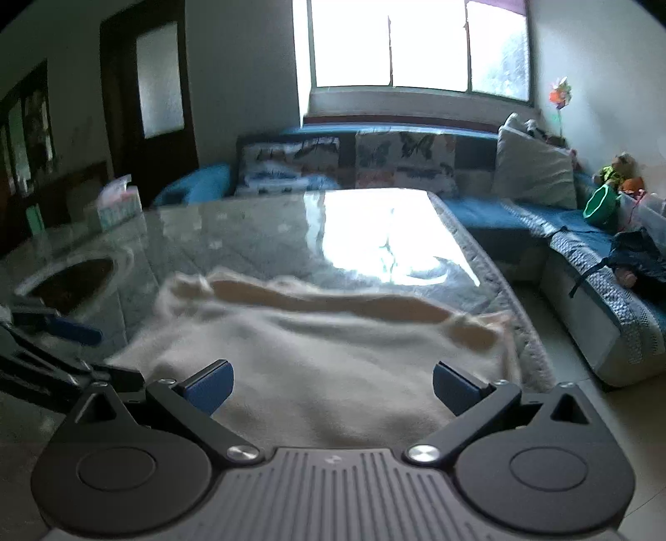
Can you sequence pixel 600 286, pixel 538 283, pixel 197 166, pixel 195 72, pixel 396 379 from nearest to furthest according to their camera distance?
pixel 396 379
pixel 600 286
pixel 538 283
pixel 195 72
pixel 197 166

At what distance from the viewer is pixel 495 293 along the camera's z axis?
0.276 m

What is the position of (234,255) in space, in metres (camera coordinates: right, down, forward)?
(-0.124, -0.042, 0.375)

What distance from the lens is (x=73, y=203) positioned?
6.834 ft

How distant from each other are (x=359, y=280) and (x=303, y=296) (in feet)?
0.262

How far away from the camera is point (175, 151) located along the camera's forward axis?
6.754ft

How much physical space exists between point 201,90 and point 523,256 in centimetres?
224.0

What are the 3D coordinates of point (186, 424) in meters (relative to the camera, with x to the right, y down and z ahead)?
(-0.035, 0.032, 0.064)

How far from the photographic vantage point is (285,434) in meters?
0.149

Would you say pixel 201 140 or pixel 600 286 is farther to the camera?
pixel 201 140

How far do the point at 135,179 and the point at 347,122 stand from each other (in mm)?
1842

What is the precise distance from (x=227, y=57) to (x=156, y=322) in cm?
214.6

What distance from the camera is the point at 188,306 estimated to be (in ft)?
0.794

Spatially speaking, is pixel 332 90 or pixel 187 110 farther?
pixel 332 90

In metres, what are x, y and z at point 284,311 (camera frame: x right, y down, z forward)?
(-0.037, 0.017, 0.239)

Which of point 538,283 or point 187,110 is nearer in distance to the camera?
point 538,283

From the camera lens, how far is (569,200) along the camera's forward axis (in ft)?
4.782

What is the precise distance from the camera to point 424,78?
7.046ft

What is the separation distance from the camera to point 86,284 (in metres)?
0.349

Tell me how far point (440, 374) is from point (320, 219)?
374mm

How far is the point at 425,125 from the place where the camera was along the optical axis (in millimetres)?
1989

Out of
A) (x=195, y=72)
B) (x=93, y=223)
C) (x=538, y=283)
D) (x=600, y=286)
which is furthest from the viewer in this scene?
(x=195, y=72)

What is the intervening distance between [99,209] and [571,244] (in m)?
1.656
